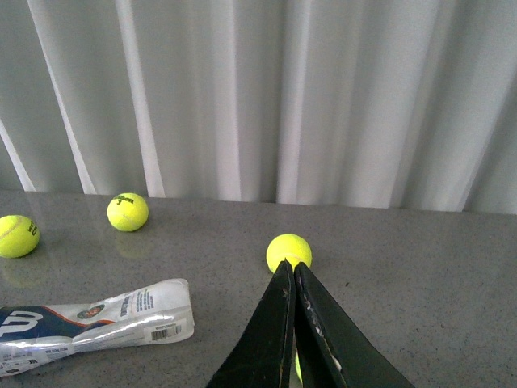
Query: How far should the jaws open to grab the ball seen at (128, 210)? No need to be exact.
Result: Around 7 cm
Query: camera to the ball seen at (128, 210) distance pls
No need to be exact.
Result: Around 55 cm
